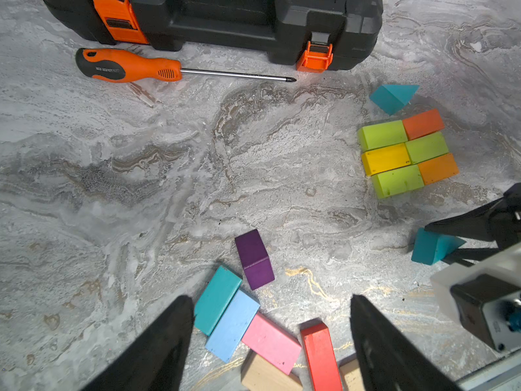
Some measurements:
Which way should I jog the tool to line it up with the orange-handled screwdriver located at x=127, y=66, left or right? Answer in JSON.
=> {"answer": "left"}
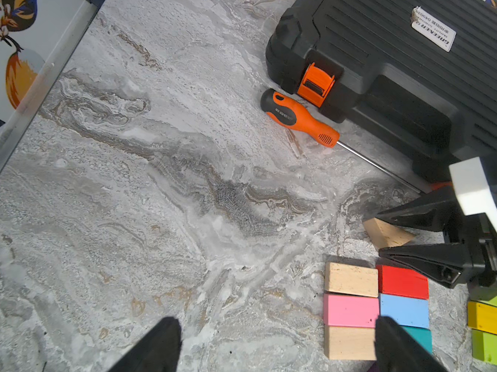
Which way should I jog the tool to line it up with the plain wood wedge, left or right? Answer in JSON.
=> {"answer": "right"}
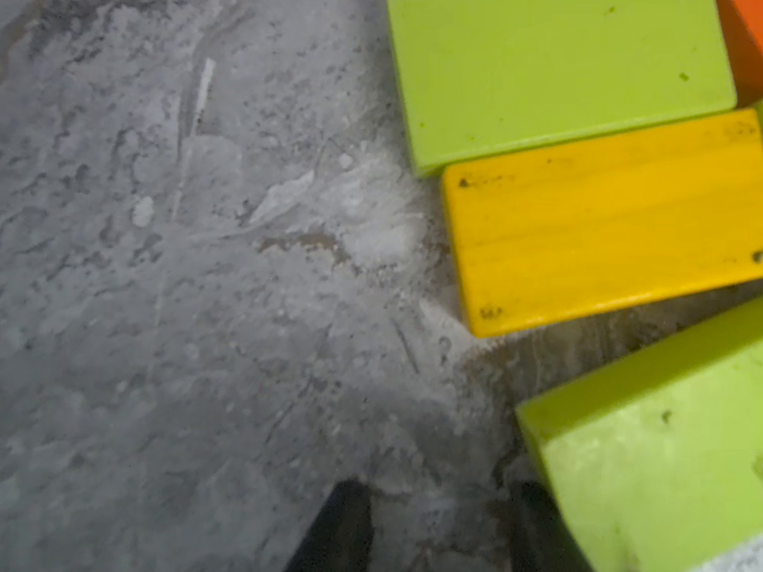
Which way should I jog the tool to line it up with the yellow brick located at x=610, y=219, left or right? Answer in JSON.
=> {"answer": "right"}
